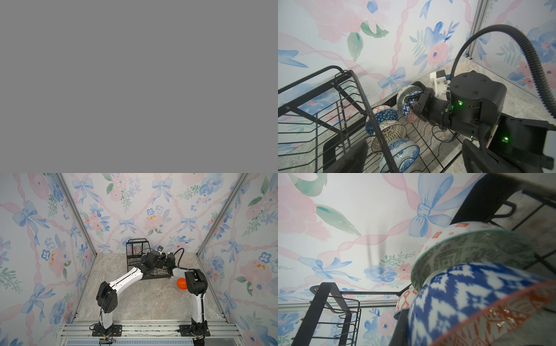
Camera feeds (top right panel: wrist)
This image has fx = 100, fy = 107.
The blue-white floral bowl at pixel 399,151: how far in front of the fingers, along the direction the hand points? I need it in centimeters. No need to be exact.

Roughly 9 centimeters

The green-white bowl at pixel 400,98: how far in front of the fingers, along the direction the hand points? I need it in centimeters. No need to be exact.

Roughly 24 centimeters

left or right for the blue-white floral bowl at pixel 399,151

Left

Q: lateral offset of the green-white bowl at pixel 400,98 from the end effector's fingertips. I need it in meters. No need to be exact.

0.05 meters to the left

